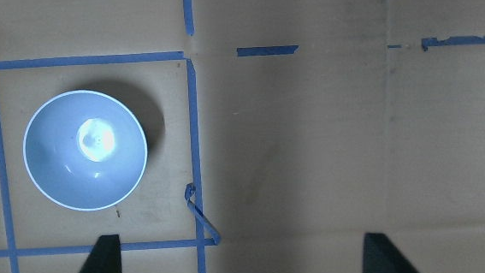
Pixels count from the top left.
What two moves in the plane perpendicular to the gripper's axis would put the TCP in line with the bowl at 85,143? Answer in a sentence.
In the gripper's frame, pointing the fingers straight at the bowl at 85,143 calls for a shift of 169 millimeters left and 35 millimeters down.

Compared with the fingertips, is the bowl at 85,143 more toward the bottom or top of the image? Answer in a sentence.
The bowl at 85,143 is closer to the top edge than the fingertips.

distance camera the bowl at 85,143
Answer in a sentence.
The range from the camera to the bowl at 85,143 is 483 millimeters.

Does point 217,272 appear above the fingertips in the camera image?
No.

